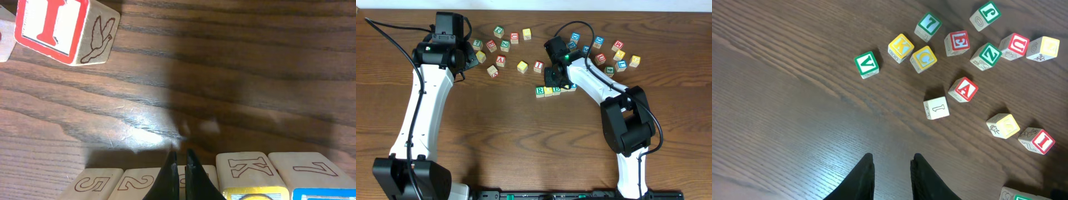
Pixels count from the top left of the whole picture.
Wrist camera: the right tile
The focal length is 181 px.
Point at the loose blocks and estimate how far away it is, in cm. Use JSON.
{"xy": [964, 89], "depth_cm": 28.1}
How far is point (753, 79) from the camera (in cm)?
29.4
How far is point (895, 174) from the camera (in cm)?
29.8
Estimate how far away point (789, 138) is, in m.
0.292
